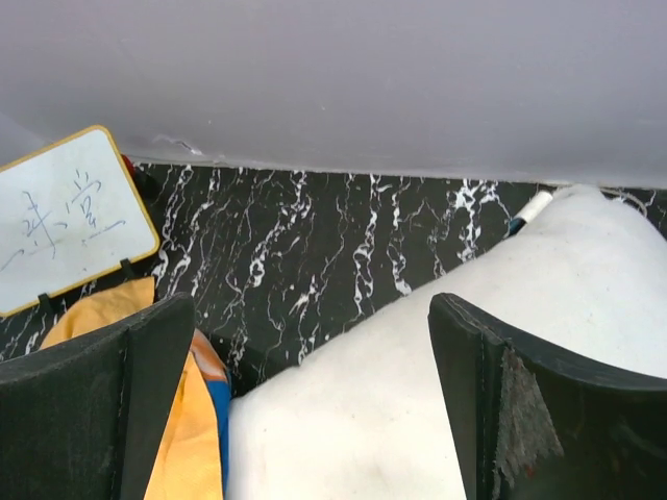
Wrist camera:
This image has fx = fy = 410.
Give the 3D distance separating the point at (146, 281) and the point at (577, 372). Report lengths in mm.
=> 667 millimetres
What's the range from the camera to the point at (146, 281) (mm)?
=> 645 millimetres
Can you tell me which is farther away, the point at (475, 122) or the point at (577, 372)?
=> The point at (475, 122)
